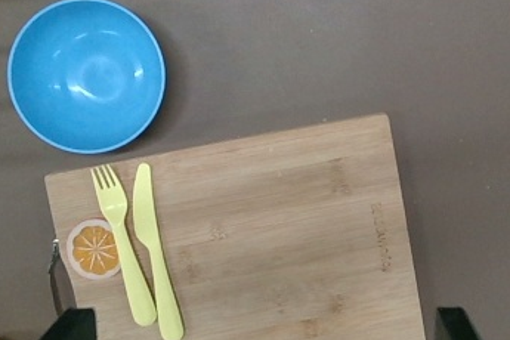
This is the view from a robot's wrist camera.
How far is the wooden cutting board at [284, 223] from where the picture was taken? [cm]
54.6 cm
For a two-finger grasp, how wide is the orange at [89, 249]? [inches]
1.8 in
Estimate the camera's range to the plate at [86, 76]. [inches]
20.9 in
